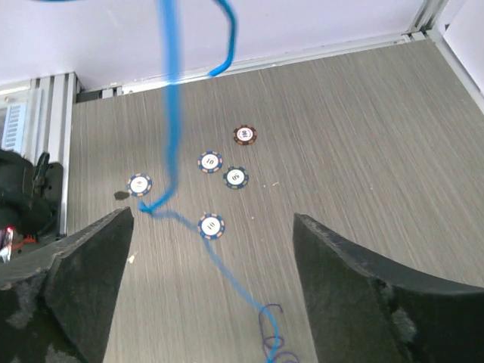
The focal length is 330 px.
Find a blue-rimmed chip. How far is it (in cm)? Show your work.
Position in the image: (212, 222)
Endpoints: (198, 226), (224, 226)
Size in pixels = 224 - 198 = 26 px
True size: about 3.9 cm
Distance = focal length * true size / size in pixels = 330 * 3.9 / 26 = 49.5 cm
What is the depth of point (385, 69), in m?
0.600
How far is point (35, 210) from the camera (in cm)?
46.3
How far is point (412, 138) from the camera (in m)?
0.530
